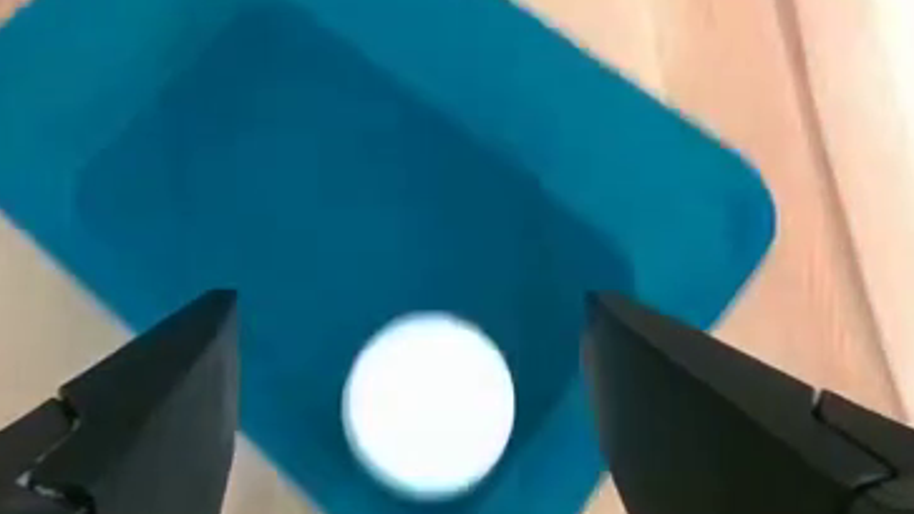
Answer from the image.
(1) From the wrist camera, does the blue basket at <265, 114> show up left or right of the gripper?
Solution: left
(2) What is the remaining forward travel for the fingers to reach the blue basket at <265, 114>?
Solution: 173 mm
